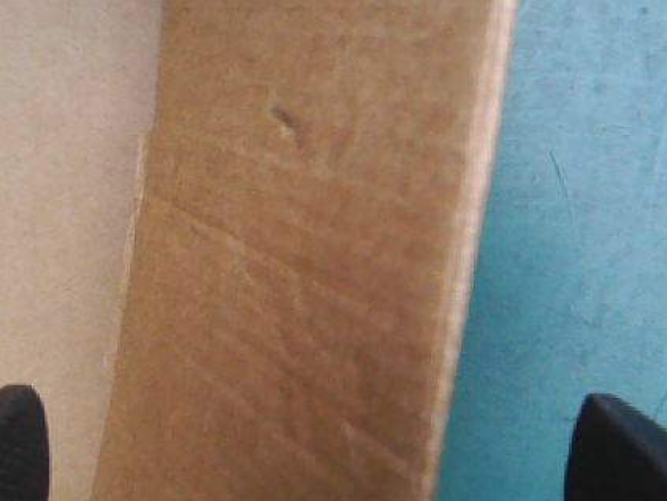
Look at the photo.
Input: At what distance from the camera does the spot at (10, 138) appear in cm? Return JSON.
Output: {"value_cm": 21.4}
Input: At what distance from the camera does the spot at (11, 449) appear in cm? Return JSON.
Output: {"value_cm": 10.6}
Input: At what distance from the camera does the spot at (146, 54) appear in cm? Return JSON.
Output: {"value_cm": 20.7}
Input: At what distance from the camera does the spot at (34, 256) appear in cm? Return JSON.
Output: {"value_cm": 21.7}
